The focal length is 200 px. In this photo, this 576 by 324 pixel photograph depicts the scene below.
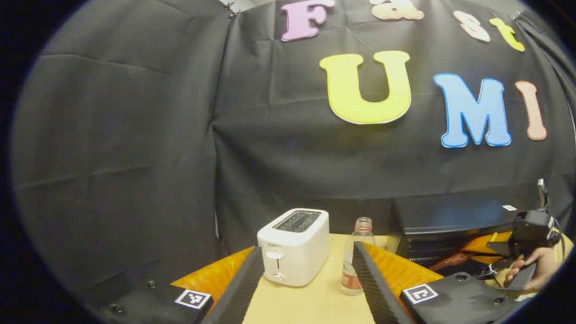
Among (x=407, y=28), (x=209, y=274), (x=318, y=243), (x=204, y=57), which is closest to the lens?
(x=209, y=274)

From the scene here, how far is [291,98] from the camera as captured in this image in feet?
2.421

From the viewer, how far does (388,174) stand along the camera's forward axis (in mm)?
624

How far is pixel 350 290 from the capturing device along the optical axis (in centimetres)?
34.2

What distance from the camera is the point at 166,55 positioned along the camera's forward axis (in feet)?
1.906

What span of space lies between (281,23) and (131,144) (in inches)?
36.73

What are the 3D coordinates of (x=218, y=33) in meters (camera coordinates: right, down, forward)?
(-0.400, -0.796, 0.816)

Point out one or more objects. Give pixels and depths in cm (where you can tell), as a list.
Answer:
- clear plastic bottle [351,273]
- white two-slot plastic toaster [294,245]: 37.6 cm

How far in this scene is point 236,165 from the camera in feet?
2.709

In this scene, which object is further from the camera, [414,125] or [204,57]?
[204,57]

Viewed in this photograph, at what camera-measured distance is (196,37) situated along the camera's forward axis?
702 mm

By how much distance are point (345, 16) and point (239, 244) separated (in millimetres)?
1355

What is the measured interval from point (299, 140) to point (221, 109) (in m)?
0.394

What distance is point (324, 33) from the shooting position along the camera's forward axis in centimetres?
70.4

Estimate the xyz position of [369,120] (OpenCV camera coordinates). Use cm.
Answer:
(27.9, -16.5, 62.6)

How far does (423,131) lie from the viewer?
566mm

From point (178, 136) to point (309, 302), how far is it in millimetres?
721

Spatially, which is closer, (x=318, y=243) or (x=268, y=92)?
(x=318, y=243)
